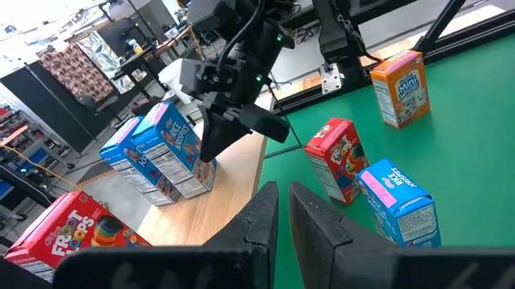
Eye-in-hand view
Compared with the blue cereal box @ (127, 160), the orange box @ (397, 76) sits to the right in the photo.
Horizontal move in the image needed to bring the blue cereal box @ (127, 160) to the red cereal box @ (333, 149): right.
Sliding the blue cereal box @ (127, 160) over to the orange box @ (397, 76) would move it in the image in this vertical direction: up.
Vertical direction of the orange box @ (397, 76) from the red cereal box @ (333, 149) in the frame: up
